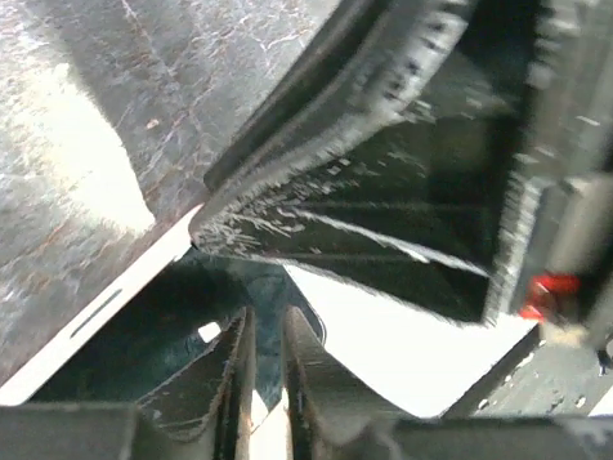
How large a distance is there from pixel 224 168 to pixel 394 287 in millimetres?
55

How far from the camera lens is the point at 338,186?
0.109 metres

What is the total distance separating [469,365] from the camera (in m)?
0.272

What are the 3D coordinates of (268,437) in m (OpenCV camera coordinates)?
(-0.015, 0.081, 0.192)

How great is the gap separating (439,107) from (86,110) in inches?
3.67

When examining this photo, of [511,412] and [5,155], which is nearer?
[5,155]

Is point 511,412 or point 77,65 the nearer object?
point 77,65

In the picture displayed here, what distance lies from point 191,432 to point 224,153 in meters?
0.090

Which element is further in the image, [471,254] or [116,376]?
[116,376]

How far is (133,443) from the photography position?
0.116 feet

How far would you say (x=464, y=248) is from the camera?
0.103 metres

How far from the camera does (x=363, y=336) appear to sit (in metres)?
0.214

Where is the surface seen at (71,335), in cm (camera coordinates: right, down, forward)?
(-6.6, 3.0, 13.7)

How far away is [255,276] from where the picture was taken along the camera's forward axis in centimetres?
17.0

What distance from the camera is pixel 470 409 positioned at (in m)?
0.284

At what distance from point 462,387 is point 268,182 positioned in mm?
211

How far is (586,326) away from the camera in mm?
98

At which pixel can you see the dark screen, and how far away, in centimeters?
(169, 325), 15.5 centimeters
